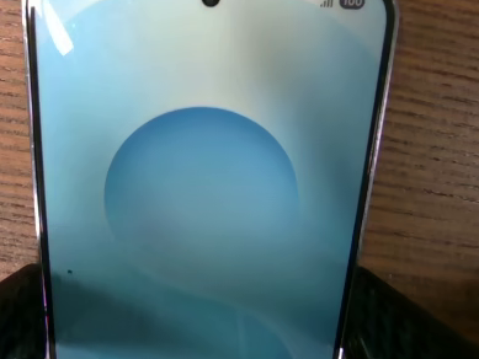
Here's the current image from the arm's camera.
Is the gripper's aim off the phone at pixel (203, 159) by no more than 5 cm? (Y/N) Y
